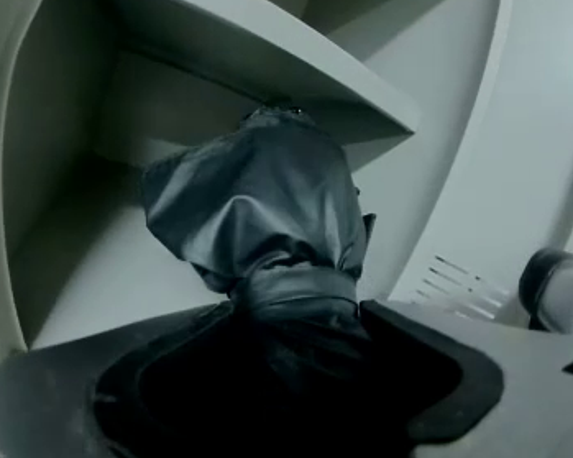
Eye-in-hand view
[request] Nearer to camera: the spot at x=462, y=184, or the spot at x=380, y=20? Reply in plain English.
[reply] Of the spot at x=462, y=184 and the spot at x=380, y=20, the shallower in depth is the spot at x=462, y=184.
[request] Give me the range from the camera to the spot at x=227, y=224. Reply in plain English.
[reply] The estimated depth of the spot at x=227, y=224 from the camera is 109 millimetres.
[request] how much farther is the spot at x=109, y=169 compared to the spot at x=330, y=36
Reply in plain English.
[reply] The range offset of the spot at x=109, y=169 beyond the spot at x=330, y=36 is 51 millimetres.
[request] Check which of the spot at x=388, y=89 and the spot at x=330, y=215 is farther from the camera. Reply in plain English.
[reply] Comparing the spot at x=388, y=89 with the spot at x=330, y=215, the object at greater depth is the spot at x=388, y=89.
